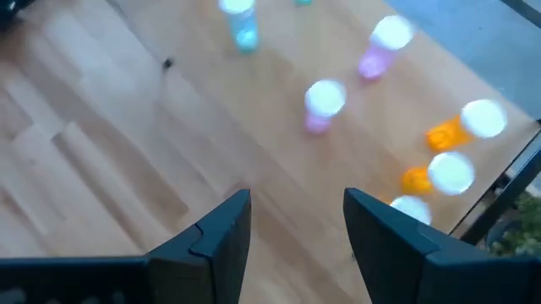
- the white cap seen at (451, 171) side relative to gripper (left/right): right
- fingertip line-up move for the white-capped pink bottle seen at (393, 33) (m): 0.08 right, 0.07 up
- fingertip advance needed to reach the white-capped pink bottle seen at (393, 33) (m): 0.13
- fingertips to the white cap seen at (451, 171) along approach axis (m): 0.07
